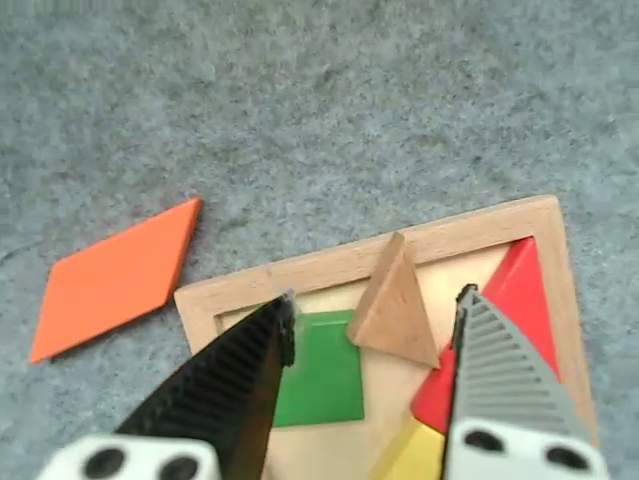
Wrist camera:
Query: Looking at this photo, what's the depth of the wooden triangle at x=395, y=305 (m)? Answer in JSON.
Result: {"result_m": 0.137}
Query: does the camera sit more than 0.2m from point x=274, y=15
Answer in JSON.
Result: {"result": false}
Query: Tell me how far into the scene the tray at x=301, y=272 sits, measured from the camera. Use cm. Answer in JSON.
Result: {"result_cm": 13.9}
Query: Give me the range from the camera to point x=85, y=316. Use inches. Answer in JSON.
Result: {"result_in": 5.5}
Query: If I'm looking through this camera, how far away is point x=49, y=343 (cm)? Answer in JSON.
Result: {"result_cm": 14.1}
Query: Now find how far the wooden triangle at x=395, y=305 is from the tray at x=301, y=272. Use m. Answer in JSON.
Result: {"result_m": 0.031}
